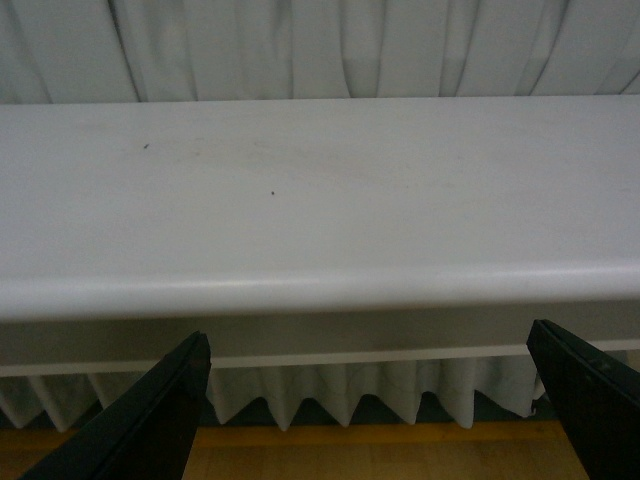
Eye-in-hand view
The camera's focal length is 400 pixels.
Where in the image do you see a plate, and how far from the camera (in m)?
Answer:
No plate in this image.
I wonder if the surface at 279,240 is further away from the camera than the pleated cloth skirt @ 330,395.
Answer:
No.
